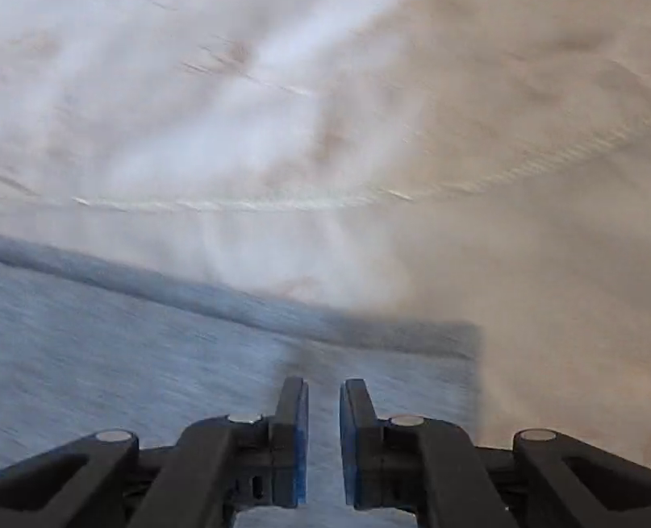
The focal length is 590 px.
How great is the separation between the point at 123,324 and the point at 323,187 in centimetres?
11.6

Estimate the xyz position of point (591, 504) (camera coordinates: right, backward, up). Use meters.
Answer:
(0.033, -0.065, -0.030)

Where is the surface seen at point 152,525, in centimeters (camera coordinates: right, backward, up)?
(-2.0, -6.3, -3.1)

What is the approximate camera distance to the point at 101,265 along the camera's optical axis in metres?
0.276

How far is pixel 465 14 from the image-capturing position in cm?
30.7

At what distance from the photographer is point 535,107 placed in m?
0.260

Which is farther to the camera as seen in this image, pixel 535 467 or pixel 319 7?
pixel 319 7

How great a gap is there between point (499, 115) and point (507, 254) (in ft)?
0.233

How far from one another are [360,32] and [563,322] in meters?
0.198

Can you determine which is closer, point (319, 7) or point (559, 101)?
point (559, 101)

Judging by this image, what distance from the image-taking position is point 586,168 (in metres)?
0.238

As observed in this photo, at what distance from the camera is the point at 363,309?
25.9cm

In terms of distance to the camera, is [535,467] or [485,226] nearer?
[535,467]

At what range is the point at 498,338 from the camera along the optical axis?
9.36 inches

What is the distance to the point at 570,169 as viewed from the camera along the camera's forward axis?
0.241 metres

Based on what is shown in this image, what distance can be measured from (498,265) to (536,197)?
0.113ft

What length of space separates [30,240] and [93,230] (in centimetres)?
3.7

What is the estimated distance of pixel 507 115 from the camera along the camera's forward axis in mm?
269

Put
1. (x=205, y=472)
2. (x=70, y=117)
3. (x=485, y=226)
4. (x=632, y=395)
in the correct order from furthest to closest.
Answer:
(x=70, y=117), (x=485, y=226), (x=632, y=395), (x=205, y=472)

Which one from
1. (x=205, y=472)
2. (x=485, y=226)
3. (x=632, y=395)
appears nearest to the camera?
(x=205, y=472)

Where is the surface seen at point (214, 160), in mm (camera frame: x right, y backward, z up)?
(-56, -299, 53)

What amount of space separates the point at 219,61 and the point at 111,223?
112mm

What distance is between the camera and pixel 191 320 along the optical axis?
0.868ft
